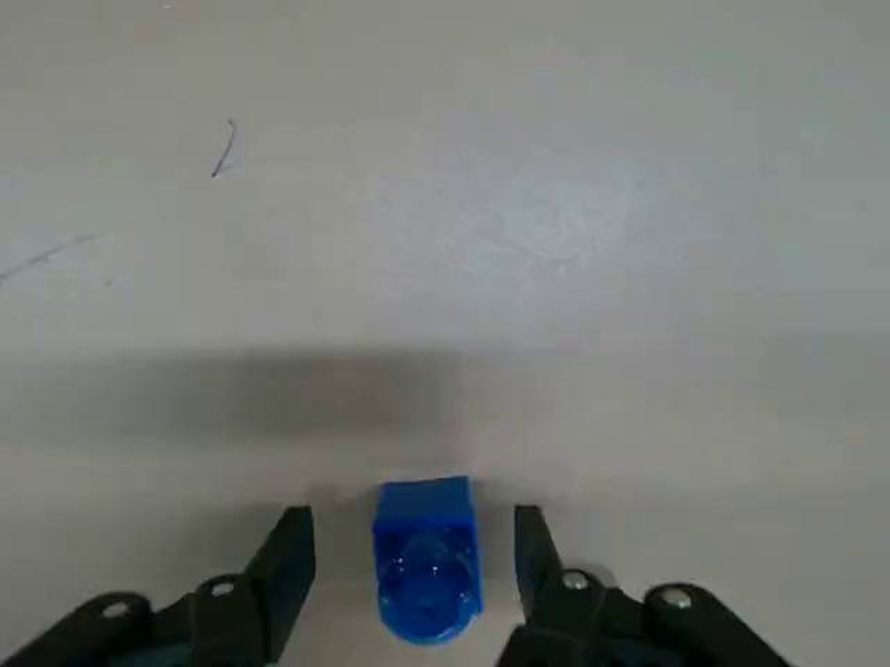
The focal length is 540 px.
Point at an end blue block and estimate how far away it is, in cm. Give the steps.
Location: (424, 521)
Opposite edges: (375, 566), (479, 557)
Apparent span = sqrt((479 - 375)^2 + (566 - 557)^2) = 104 px
Physical span ≈ 2.8 cm
Distance from the camera = focal length * physical span / apparent span = 540 * 2.8 / 104 = 14.5 cm
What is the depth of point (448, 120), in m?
0.183
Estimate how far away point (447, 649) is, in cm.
19.1
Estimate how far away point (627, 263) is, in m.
0.187
